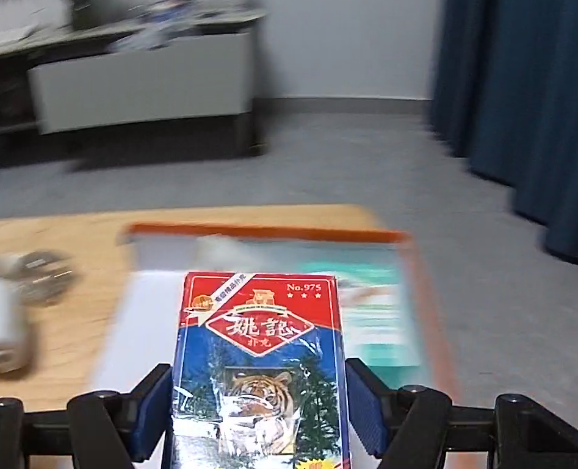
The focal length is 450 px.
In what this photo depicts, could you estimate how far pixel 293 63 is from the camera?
1.691 meters

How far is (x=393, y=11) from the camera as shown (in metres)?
1.578

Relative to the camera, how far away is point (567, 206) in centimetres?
101.9

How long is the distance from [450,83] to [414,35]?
27.5 cm

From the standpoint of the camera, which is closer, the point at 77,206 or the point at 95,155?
the point at 77,206

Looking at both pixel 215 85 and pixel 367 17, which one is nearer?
pixel 215 85

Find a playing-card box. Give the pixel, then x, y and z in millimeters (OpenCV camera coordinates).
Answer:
(259,383), at (-8, 45, 131)

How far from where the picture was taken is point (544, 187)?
3.806 feet

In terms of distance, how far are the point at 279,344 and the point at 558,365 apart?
88.8 cm

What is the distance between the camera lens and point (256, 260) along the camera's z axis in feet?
1.037

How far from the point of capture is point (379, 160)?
4.949ft

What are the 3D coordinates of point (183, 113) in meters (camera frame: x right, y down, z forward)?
(-0.299, -0.352, 1.256)

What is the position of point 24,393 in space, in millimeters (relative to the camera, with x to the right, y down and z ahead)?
(-188, 112, 271)

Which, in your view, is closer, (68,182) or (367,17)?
(68,182)

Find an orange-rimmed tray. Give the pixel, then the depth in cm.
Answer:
(271, 234), 36.6 cm

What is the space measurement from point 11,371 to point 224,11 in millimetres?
1323

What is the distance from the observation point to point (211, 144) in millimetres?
1541

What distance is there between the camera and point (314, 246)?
1.204 feet

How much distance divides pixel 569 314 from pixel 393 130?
103.1 centimetres
